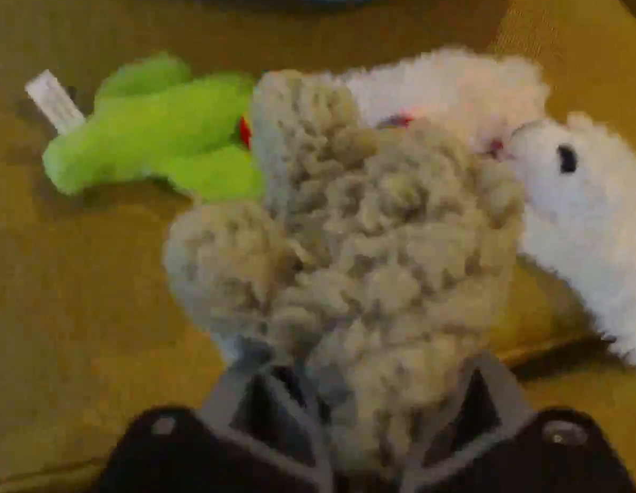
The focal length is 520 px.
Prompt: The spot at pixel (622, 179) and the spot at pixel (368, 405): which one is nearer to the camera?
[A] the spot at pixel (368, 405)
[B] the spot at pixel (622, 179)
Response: [A] the spot at pixel (368, 405)

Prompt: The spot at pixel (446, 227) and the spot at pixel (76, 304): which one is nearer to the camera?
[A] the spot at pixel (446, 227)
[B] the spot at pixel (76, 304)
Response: [A] the spot at pixel (446, 227)

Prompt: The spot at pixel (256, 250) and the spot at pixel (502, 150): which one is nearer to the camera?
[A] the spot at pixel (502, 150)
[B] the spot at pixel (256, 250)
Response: [B] the spot at pixel (256, 250)

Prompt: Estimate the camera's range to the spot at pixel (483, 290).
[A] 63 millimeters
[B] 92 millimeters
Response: [B] 92 millimeters

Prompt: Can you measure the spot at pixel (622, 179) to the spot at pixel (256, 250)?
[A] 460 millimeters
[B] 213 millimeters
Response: [B] 213 millimeters

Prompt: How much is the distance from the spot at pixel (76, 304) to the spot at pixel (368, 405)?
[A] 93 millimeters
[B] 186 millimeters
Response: [B] 186 millimeters

